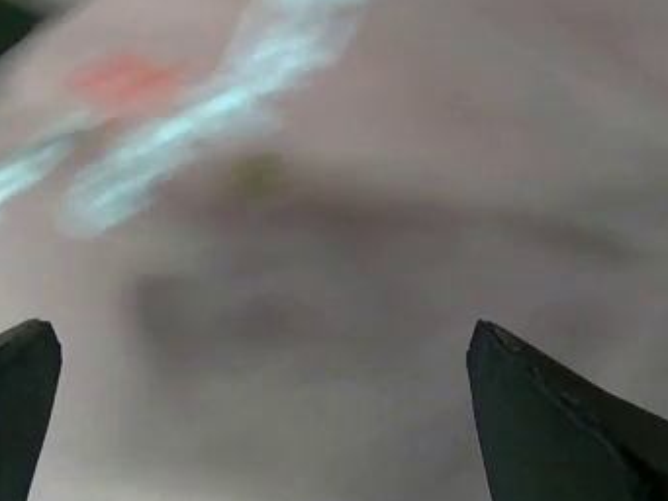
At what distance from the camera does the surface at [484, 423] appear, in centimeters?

around 14.0 cm

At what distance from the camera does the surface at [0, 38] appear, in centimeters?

around 14.4 cm

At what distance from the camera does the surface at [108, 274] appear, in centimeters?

around 17.7 cm

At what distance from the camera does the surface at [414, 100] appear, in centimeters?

around 15.3 cm

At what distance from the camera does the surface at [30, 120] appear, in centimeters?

around 15.9 cm

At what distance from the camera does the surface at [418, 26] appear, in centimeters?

around 14.8 cm

